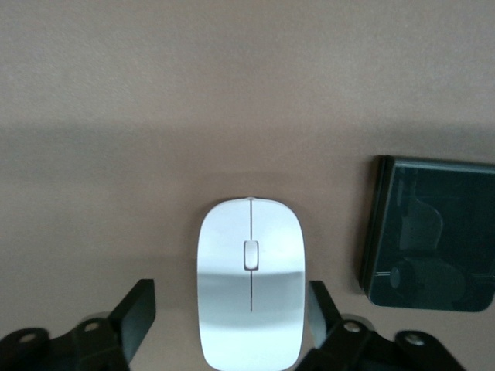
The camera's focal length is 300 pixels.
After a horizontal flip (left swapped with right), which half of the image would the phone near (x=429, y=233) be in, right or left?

Left

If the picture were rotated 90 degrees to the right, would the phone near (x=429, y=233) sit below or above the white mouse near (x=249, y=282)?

Below

